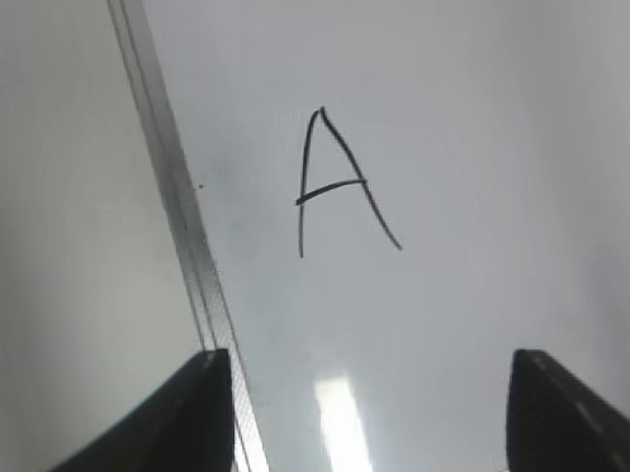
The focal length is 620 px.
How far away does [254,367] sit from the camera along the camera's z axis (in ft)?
1.187

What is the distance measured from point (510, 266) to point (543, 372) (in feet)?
0.959

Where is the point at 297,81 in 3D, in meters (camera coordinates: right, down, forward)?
(-0.010, -0.092, 0.370)

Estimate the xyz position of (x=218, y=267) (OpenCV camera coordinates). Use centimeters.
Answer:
(-5.5, 1.8, 36.1)

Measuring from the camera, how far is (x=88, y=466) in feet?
0.272

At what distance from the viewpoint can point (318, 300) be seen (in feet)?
1.209

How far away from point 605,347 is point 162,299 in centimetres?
27.7

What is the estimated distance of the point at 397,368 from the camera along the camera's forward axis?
374mm

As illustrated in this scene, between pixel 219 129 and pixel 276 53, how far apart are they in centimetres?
5.7

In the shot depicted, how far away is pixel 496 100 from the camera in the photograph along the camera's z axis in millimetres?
389

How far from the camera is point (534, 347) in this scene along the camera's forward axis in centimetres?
38.8

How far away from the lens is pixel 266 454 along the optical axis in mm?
361

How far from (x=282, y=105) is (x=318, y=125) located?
2.5 cm

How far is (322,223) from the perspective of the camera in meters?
0.370

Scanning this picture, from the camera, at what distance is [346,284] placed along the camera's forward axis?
371mm

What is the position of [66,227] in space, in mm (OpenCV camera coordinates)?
(-137, -5, 355)

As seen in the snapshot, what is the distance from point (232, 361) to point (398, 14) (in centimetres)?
23.1
